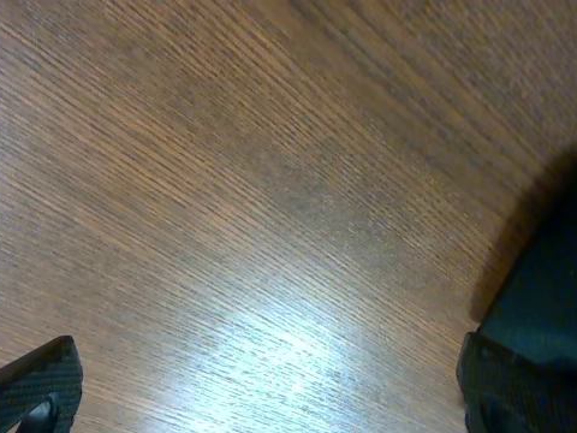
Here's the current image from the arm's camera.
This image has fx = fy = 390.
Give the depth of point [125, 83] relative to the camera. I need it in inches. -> 5.0
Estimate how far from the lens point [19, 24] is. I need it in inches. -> 4.5
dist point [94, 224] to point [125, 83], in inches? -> 2.1
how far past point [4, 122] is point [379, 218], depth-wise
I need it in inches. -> 1.7
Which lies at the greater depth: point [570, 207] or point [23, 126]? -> point [570, 207]
